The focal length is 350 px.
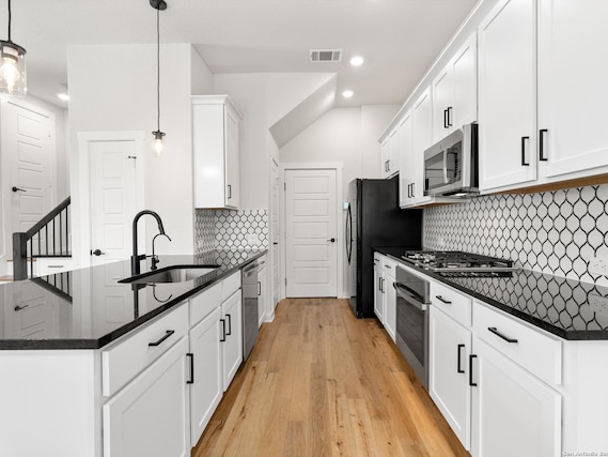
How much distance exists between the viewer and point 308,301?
539cm

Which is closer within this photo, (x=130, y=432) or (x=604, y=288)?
(x=130, y=432)

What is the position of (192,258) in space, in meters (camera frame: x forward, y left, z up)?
(3.18, 1.00, -0.27)

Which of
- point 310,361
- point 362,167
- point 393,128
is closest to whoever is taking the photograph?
point 310,361

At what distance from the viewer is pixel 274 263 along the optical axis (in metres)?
4.73

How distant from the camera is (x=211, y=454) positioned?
1.88 meters

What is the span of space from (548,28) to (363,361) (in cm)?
264

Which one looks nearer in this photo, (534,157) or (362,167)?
(534,157)

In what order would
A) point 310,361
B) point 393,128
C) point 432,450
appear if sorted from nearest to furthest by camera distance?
point 432,450 < point 310,361 < point 393,128

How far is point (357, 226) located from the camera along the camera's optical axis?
4.40 m

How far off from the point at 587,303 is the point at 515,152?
78cm

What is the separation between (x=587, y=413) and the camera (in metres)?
1.04

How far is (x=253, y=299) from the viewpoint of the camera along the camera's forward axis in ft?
10.7

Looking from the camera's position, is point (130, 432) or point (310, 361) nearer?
point (130, 432)

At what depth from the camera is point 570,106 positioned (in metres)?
1.36

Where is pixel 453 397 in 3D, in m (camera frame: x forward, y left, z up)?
(1.85, -0.80, -0.90)

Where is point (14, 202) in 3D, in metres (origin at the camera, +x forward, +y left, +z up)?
(4.66, 3.78, 0.33)

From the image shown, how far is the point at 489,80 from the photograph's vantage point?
1967 mm

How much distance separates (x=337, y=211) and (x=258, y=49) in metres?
2.67

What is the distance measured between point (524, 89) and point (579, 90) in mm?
367

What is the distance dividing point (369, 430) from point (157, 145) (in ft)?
8.48

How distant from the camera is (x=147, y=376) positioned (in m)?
1.26

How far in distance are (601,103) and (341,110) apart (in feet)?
14.7
